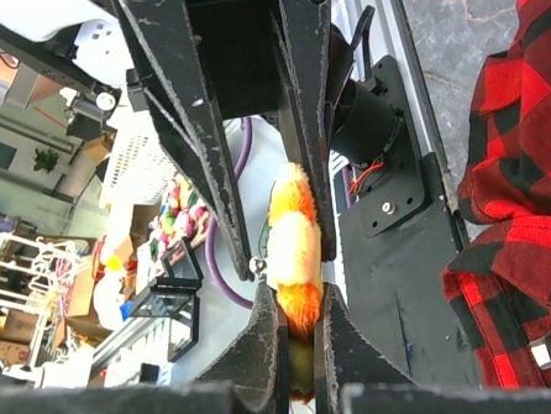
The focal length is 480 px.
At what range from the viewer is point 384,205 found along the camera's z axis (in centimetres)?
40.8

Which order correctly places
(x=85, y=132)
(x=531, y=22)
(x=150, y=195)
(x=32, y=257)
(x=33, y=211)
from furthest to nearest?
1. (x=33, y=211)
2. (x=85, y=132)
3. (x=32, y=257)
4. (x=150, y=195)
5. (x=531, y=22)

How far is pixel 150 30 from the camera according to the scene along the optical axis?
0.454 ft

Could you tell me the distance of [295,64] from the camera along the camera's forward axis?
14.3 centimetres

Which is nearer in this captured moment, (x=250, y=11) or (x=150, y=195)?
(x=250, y=11)

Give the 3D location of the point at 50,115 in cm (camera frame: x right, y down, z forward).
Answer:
(-245.3, -99.3, 550.6)

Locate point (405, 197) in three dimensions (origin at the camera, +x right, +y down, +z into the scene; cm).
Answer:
(10.9, -0.8, 39.7)

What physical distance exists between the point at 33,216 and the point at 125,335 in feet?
16.636

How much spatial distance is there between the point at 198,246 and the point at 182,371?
0.174 m

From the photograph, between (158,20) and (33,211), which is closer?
(158,20)

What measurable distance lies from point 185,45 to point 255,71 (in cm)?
5.0

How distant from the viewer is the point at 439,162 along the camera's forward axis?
1.280 feet

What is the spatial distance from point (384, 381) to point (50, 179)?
6103 mm

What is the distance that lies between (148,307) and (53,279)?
328.1 centimetres

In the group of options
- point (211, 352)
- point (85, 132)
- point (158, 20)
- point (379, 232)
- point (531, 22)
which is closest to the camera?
point (158, 20)

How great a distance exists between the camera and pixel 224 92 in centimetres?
19.2

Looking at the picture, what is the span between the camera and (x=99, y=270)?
3.297 metres

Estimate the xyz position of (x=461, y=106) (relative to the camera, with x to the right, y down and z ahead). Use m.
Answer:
(0.155, -0.083, 0.394)

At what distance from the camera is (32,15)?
15.71 inches

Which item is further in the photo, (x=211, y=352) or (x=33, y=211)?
(x=33, y=211)

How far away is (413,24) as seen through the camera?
1.626 ft

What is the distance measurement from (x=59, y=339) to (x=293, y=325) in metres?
3.538

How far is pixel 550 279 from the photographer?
0.244 meters
